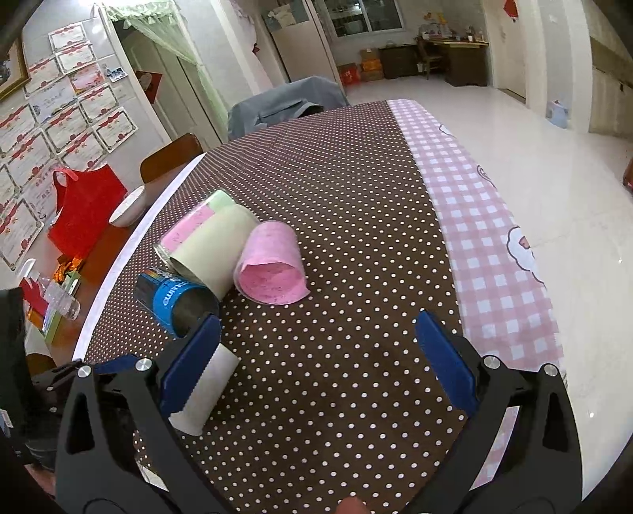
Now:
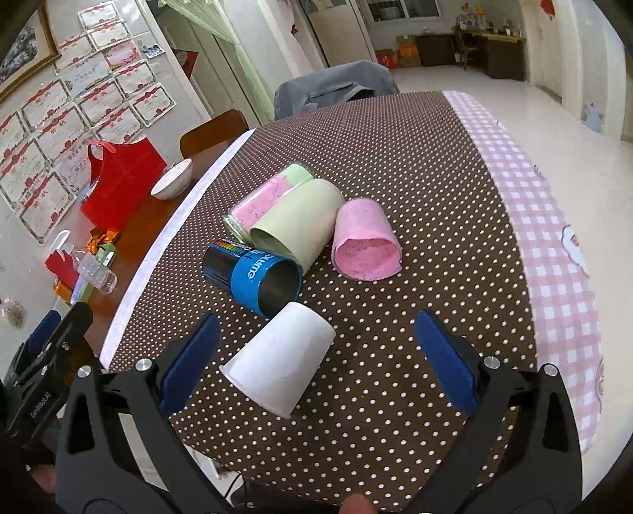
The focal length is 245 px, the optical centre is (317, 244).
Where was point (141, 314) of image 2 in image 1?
[97, 340]
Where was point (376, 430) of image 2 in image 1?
[285, 456]
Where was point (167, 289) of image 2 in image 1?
[118, 315]
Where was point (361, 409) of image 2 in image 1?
[270, 434]
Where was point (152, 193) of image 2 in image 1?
[110, 220]
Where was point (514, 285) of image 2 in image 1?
[439, 303]
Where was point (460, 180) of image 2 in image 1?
[389, 191]
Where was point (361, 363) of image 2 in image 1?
[270, 388]
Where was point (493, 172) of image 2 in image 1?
[427, 178]
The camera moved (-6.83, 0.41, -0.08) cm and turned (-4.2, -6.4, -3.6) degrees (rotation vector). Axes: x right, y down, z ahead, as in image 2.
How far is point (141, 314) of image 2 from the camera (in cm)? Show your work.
Same point in image 1: (97, 340)
Lens distortion: too large to triangulate
Depth ≈ 35.5 cm
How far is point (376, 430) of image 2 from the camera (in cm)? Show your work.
Same point in image 1: (285, 456)
Lens distortion: too large to triangulate
Depth ≈ 15.6 cm
